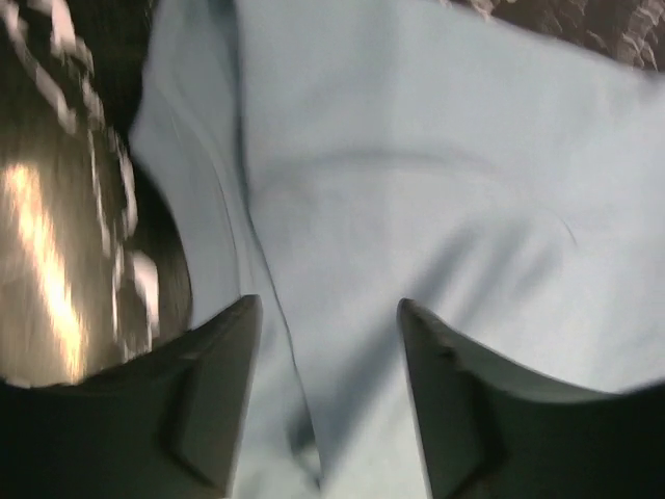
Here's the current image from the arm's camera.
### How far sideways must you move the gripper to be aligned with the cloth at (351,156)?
Right 0.4 in.

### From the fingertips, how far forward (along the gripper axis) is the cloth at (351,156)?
Approx. 3.2 in.

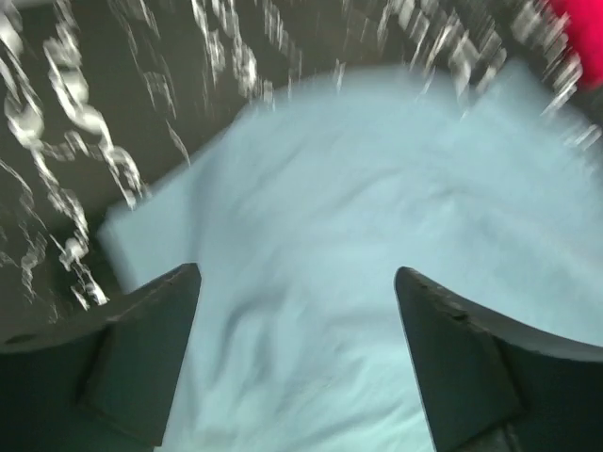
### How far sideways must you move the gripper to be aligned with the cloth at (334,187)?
Right 1.1 in.

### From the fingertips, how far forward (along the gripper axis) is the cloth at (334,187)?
Approx. 6.2 in.

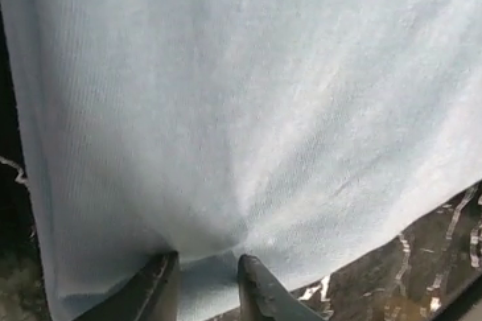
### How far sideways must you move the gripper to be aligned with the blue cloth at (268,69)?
Right 0.7 in.

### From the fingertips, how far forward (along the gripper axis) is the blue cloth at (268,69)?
Approx. 1.3 in.

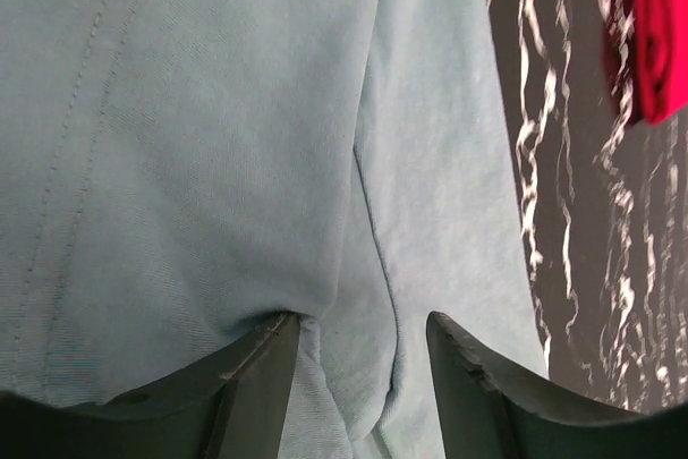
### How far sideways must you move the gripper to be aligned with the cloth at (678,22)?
Right 8.5 in.

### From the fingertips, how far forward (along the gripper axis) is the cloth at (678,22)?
Approx. 9.5 in.

